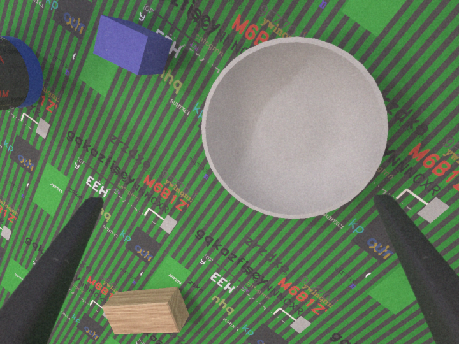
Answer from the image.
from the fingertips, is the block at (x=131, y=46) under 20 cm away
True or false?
true

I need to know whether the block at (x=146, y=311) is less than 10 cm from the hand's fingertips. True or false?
false

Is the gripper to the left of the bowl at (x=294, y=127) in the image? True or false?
true

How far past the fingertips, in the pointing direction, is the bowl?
11.2 cm

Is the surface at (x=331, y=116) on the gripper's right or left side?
right

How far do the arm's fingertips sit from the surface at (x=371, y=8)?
16.4 cm

